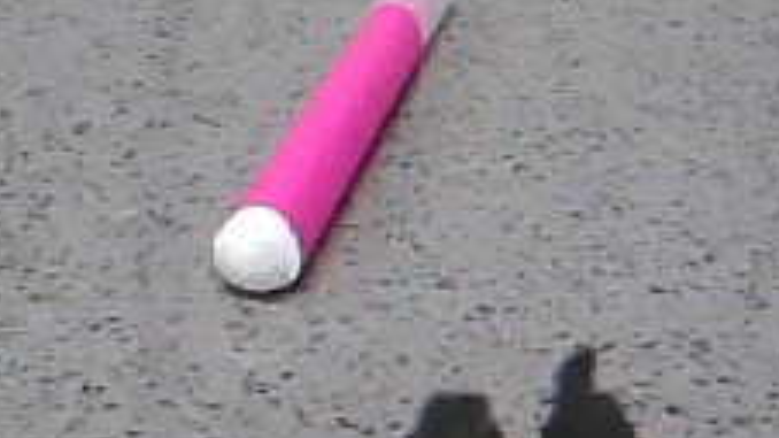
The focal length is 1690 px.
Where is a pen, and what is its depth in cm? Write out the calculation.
Pixel: (336, 125)
Edge pixels: (304, 100), (373, 146)
Size in pixels = √((373 - 304)² + (146 - 100)²) = 83 px
Actual size ≈ 1.6 cm
Distance = focal length × actual size / size in pixels = 1690 × 1.6 / 83 = 32.6 cm
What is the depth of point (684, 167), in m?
0.343
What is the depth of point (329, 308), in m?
0.284
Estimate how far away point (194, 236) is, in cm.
30.1
